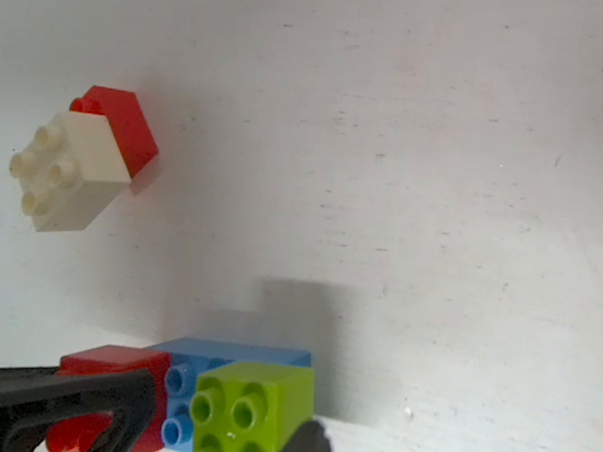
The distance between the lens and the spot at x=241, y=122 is 26.0 centimeters.
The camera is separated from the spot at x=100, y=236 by 30.7 centimeters.
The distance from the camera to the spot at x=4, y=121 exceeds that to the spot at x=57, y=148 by 8.3 centimeters.
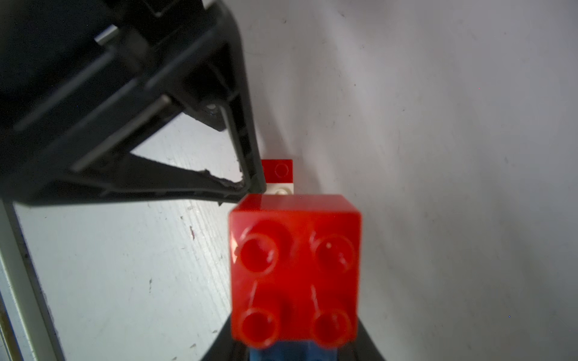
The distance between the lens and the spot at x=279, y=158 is 15.6 centimeters.
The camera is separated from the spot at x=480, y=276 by 15.7 centimeters.
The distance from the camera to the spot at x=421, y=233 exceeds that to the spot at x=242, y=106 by 8.8 centimeters.
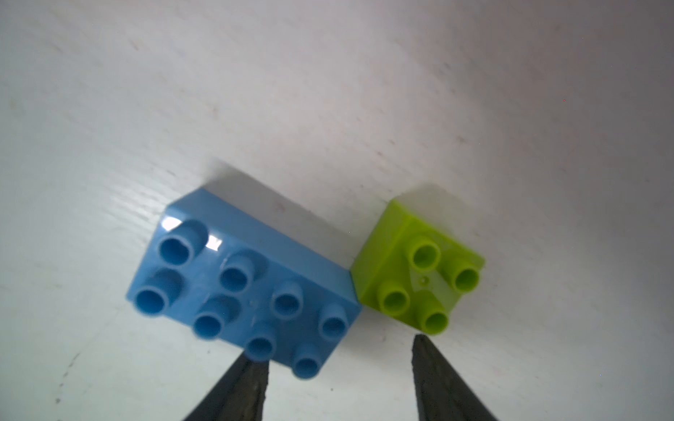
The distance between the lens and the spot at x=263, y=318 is 7.7 centimeters.
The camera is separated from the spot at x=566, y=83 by 8.7 centimeters.
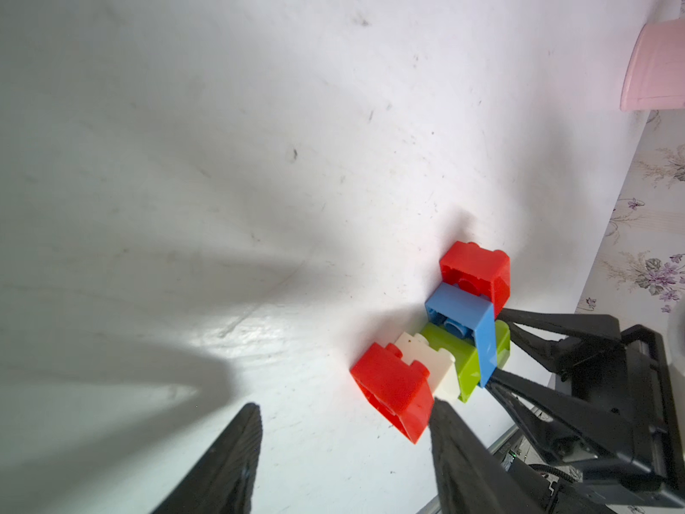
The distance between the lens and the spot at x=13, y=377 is 6.3 centimeters.
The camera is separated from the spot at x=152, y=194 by 6.9 centimeters.
